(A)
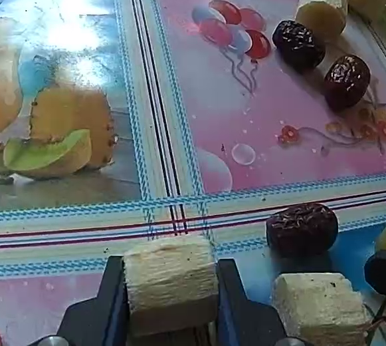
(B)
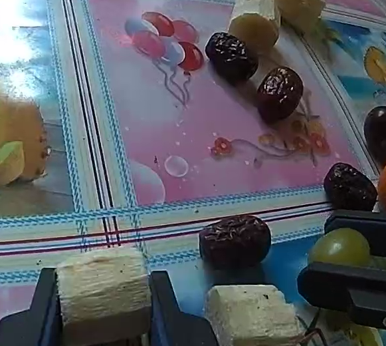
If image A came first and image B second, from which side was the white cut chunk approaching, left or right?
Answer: right
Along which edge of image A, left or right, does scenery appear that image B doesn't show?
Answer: left
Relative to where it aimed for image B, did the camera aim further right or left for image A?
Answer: left
